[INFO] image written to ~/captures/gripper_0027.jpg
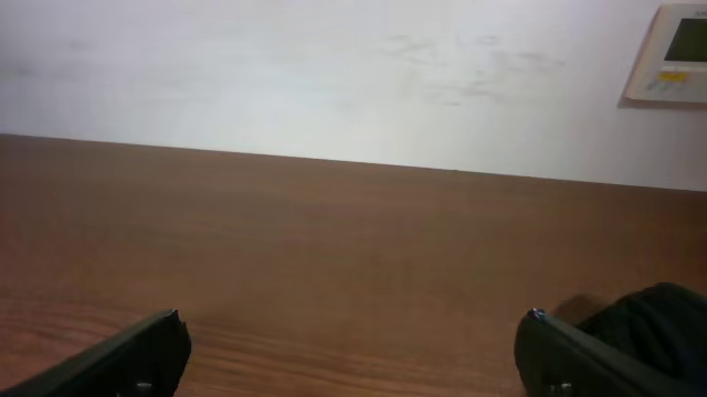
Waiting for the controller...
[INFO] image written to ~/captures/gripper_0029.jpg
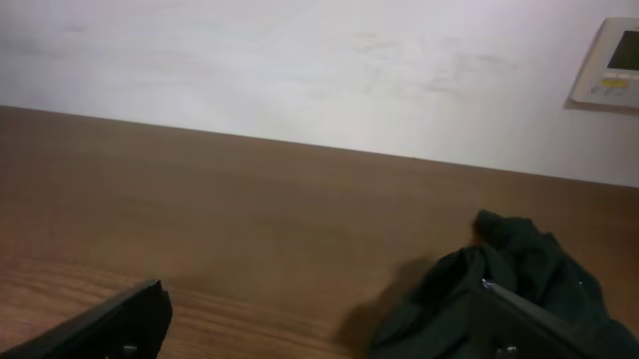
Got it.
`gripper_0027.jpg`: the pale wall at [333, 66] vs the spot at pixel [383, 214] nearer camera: spot at pixel [383, 214]
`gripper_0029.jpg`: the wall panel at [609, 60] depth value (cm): 49.7
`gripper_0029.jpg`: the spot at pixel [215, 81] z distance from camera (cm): 60.2
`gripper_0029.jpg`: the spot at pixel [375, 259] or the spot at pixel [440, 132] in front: spot at pixel [375, 259]
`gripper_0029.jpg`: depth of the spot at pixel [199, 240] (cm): 36.7
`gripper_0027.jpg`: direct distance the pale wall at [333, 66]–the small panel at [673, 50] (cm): 47.6
